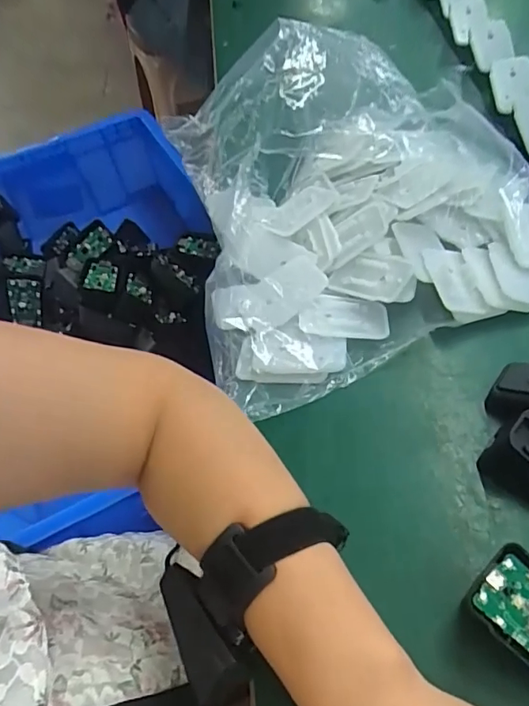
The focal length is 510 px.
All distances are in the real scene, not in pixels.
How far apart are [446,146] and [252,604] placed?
1.216 feet

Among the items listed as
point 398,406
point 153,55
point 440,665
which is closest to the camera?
point 440,665

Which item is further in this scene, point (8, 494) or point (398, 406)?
point (398, 406)

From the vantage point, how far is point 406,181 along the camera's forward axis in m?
0.428

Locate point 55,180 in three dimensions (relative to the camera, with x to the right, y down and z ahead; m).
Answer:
(-0.316, -0.260, 0.858)

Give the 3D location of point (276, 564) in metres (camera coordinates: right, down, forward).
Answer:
(0.006, 0.101, 0.233)

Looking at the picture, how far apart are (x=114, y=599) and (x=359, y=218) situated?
345 millimetres

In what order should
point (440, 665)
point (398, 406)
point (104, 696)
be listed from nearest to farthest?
point (440, 665) → point (104, 696) → point (398, 406)

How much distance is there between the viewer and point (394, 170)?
43.6 centimetres

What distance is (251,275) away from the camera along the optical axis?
0.415 meters

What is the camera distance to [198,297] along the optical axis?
1.957 ft

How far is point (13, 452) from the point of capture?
25.8 centimetres

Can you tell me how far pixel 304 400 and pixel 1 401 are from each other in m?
0.187

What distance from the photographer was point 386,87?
1.451 feet

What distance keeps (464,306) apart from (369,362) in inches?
3.28

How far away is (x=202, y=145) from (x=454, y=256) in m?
0.250

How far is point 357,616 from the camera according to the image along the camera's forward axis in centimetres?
22.4

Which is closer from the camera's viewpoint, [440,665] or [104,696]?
[440,665]

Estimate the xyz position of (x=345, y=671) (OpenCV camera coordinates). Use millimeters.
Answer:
(35, 139, 207)

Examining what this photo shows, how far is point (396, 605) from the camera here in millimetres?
265

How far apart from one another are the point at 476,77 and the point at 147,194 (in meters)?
0.551

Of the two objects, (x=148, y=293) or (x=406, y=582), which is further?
(x=148, y=293)

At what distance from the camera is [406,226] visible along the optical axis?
41.5 centimetres
